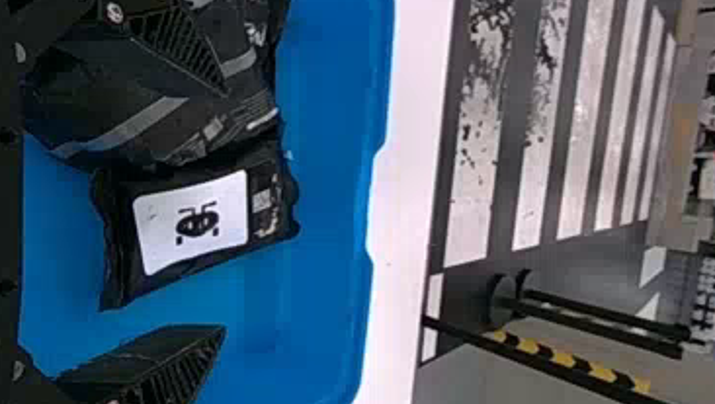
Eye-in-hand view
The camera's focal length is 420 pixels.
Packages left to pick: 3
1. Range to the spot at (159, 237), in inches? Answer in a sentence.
That's 9.3 inches.
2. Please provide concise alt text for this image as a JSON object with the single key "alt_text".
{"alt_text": "Black plastic packages in a bin beside a striped floor, seen from a gripper-mounted camera."}
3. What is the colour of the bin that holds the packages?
The bin is blue.
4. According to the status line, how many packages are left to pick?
There are 3 packages left to pick.
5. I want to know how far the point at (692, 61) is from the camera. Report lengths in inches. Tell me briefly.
Depth: 217.5 inches.
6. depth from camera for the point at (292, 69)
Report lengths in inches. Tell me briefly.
Close to 13.1 inches.
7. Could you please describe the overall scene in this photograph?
The photograph shows dark, plastic-wrapped packages in a bin, with parts of a black gripper visible at the left edge. To the right, beyond a pale surface, there is a floor with broad light and dark stripes, along with some dark bars, one of which has yellow and black markings.
